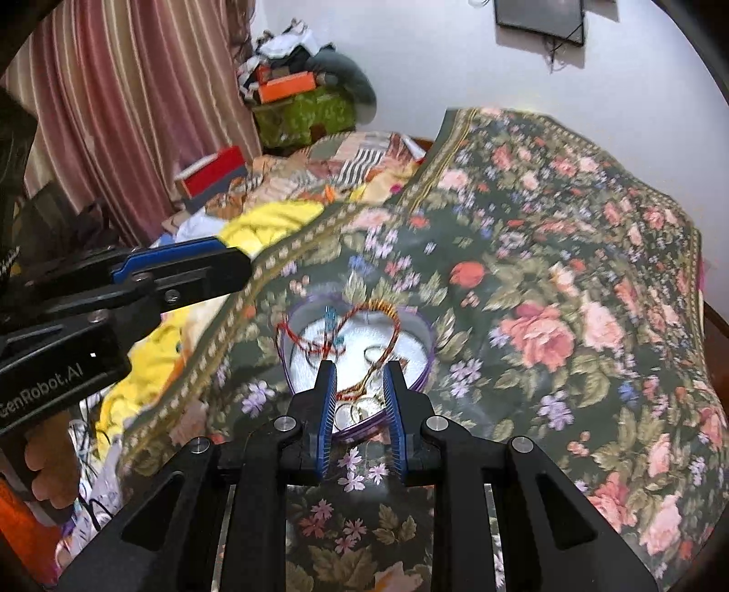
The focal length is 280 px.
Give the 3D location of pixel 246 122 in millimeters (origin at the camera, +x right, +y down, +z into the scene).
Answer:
(-631, -1045, 1314)

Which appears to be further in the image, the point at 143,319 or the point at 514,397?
the point at 514,397

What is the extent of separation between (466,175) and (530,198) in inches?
5.29

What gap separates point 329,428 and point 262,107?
1.625 meters

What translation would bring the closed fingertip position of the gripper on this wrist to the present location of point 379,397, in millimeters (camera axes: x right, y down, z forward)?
(13, 19, 26)

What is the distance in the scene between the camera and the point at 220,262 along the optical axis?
0.101 metres

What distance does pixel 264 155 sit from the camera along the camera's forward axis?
152.9cm

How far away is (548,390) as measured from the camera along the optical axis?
0.484ft

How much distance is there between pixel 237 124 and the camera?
1.298m

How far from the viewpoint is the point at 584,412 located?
0.433ft

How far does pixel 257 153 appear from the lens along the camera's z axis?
4.808 feet

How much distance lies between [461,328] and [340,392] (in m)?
0.101

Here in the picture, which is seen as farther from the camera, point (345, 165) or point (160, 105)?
point (160, 105)

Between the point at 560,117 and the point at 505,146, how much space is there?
886 mm

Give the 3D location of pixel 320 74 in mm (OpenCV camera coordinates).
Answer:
(-176, -1149, 1073)

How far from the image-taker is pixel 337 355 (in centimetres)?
18.2

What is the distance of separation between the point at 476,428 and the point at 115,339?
0.194m

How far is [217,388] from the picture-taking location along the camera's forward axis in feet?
0.703

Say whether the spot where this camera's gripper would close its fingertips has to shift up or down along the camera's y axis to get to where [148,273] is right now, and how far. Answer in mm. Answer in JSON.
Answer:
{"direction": "up", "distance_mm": 46}

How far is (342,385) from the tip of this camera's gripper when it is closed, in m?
0.041

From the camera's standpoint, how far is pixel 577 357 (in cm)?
15.6

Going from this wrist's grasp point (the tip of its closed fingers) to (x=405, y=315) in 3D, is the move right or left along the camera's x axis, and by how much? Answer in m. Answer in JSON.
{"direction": "right", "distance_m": 0.033}

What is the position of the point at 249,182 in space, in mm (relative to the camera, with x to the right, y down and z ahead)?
(-316, -358, 755)

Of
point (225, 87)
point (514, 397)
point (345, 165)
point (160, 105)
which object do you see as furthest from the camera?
point (225, 87)

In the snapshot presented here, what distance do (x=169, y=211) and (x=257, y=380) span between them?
1.564m

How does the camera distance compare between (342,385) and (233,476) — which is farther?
(342,385)

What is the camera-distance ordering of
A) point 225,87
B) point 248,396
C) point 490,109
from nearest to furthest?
1. point 248,396
2. point 490,109
3. point 225,87
